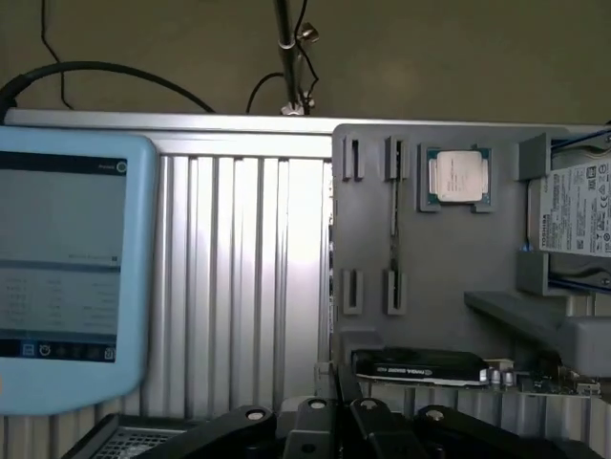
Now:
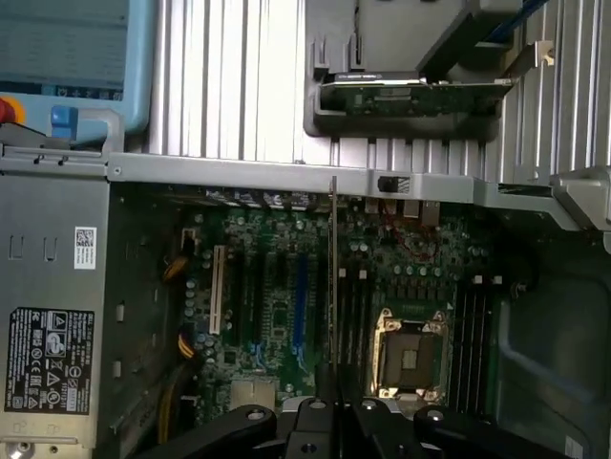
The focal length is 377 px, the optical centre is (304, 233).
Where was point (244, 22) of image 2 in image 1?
[259, 240]
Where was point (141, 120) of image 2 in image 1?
[138, 379]
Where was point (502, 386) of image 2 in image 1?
out of view
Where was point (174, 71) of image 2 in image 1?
[176, 301]
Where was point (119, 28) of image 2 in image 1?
[111, 271]
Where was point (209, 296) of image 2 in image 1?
out of view
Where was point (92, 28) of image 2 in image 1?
[79, 272]
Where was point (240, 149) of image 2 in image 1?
[254, 394]
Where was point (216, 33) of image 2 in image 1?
[225, 255]
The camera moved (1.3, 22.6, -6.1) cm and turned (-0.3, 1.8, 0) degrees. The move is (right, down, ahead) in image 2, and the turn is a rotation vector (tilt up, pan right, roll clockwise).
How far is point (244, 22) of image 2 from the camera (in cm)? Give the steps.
Match in image 1: (259, 240)
Lens distortion: small
Corrected for the turn = (259, 240) rotated by (0.3, -1.8, 0) degrees = (247, 238)
Parallax in y = 238 - 22 = 216 px
Pixels from centre = 238 - 233 = 5 px
Depth = (focal length · move down - pixels from centre · move ahead) / parallax = (377 · 22.6 - 5 · (-6.1)) / 216 = (8520.2 - (-30.5)) / 216 = 8550.7 / 216 = 39.6 cm
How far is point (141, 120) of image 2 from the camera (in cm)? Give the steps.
Match in image 1: (138, 379)
Lens distortion: small
Corrected for the turn = (138, 379) rotated by (0.3, -1.8, 0) degrees = (124, 379)
Parallax in y = 379 - 120 = 259 px
Pixels from centre = 379 - 233 = 146 px
Depth = (focal length · move down - pixels from centre · move ahead) / parallax = (377 · 22.6 - 146 · (-6.1)) / 259 = (8520.2 - (-890.6)) / 259 = 9410.8 / 259 = 36.3 cm
